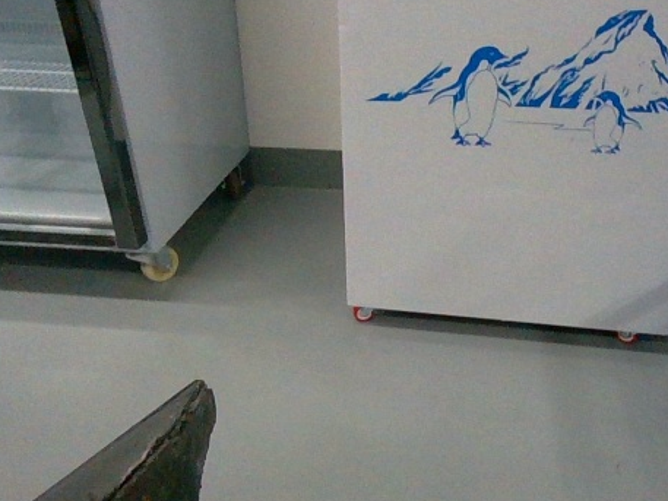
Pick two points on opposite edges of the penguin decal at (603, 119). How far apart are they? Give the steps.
True span ≈ 6.3 cm
Edge pixels: (591, 103), (620, 141)
Span in pixels = sqrt((620 - 591)^2 + (141 - 103)^2) = 48 px
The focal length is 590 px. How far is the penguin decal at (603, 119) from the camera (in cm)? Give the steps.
Depth = focal length * true span / span in pixels = 590 * 6.3 / 48 = 77.4 cm
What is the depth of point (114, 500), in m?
0.07
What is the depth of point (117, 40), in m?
0.82
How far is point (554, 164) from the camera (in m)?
0.77
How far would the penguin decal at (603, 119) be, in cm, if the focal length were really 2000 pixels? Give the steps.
Depth = focal length * true span / span in pixels = 2000 * 6.3 / 48 = 262.5 cm
